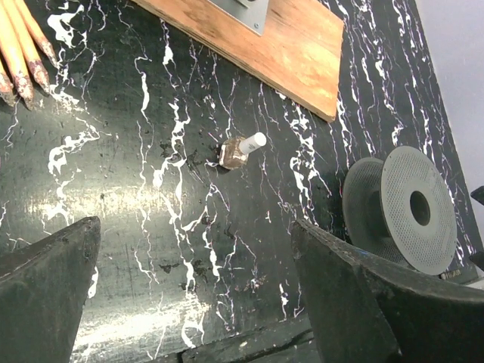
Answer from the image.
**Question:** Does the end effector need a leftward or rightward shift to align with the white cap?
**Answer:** right

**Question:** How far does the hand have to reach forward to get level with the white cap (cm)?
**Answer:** 18.4 cm

